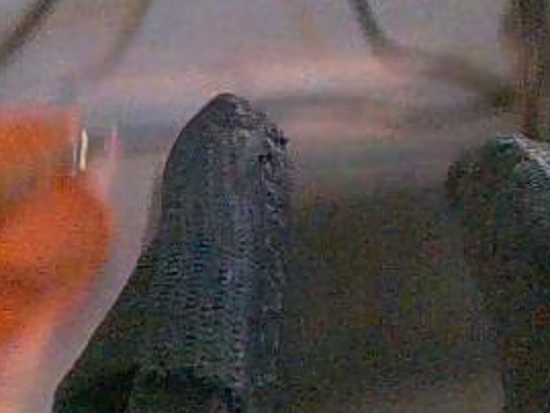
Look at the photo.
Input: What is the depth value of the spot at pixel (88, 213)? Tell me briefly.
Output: It's roughly 15.7 inches from the lens.
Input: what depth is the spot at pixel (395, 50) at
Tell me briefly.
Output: Approximately 22.0 inches.
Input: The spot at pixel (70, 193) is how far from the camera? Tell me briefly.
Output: Somewhere near 15.5 inches.
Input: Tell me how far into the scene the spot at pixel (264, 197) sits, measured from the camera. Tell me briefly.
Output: Its depth is about 3.4 inches.
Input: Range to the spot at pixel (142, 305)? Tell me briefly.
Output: It's 2.7 inches away.
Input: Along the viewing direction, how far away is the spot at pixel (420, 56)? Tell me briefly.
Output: The spot at pixel (420, 56) sits about 22.0 inches away.
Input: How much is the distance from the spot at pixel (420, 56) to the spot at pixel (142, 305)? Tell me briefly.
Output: Roughly 20.3 inches in a straight line.
